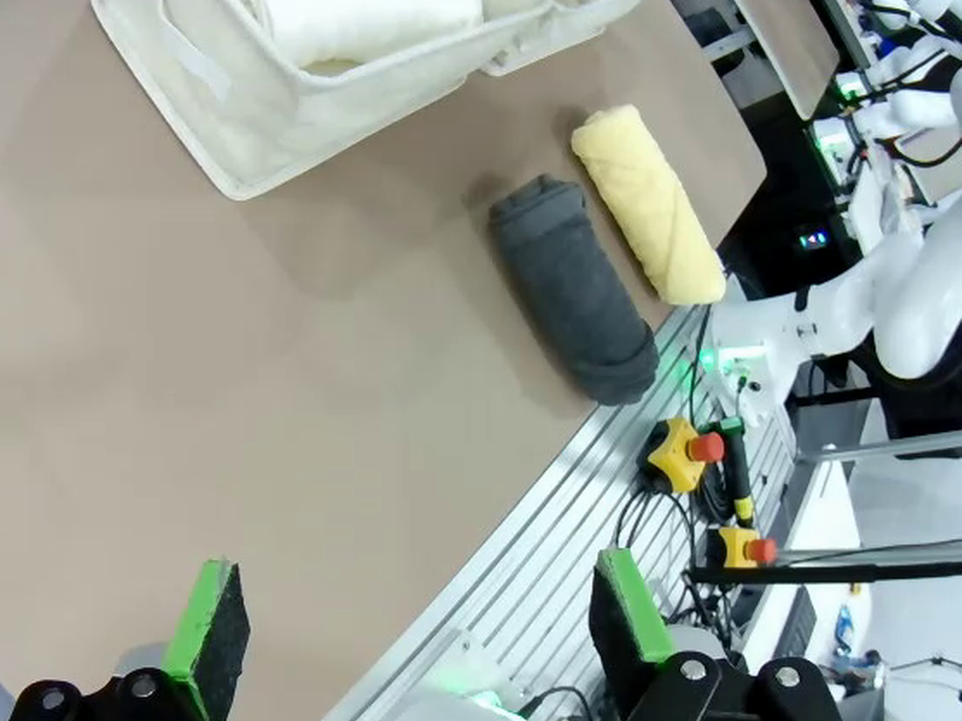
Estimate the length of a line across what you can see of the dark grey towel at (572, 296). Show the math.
Actual size ~ 7.9 cm
Opposite edges: (533, 316), (615, 275)
Size in pixels = sqrt((615 - 533)**2 + (316 - 275)**2) = 92 px
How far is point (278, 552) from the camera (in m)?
0.40
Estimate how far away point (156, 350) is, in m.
0.37
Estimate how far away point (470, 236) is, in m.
0.52
